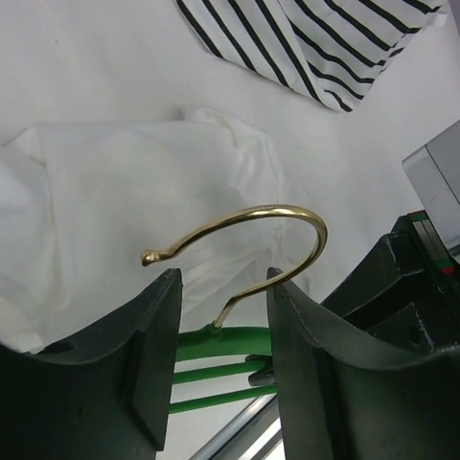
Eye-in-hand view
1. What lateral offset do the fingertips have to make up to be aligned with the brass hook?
22 mm to the right, approximately.
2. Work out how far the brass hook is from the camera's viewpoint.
Maybe 132 mm.
